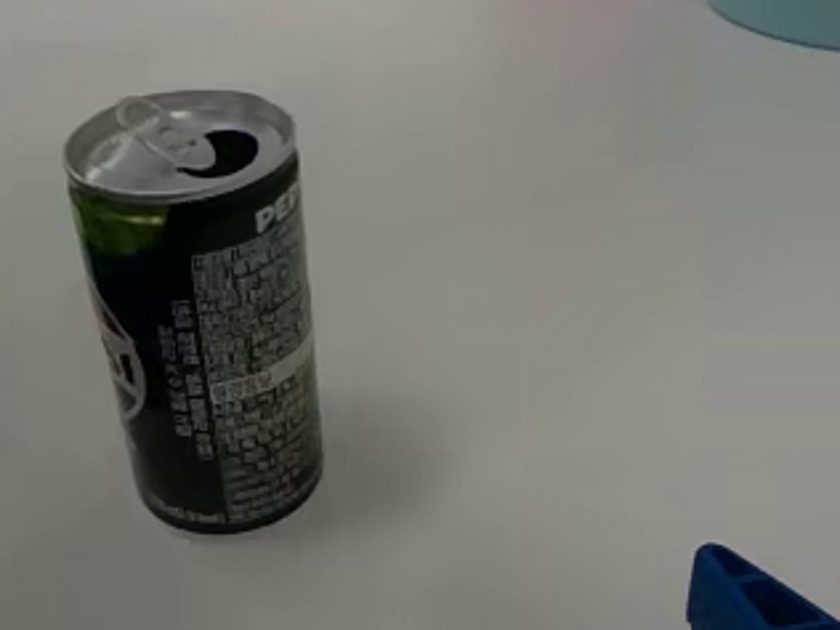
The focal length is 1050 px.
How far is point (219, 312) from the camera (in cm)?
23.1
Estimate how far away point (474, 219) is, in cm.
39.4
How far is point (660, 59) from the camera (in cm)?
50.4
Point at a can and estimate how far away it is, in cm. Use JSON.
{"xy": [198, 322], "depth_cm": 23.1}
